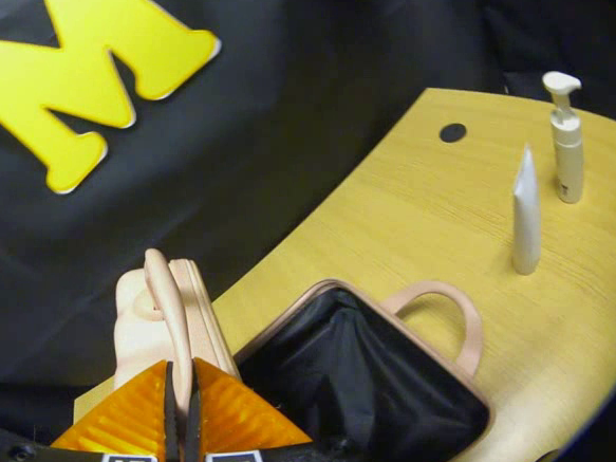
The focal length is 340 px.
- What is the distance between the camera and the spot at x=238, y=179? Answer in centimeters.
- It's roughly 51.9cm from the lens.
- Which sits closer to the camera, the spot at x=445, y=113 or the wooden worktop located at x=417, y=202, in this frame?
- the wooden worktop located at x=417, y=202
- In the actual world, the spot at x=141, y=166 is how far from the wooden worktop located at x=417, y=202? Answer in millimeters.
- Around 427mm, point to point.
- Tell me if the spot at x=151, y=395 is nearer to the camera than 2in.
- No.
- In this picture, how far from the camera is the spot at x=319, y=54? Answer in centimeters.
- 50.0cm from the camera.
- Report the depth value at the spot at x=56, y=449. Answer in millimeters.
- 48mm.
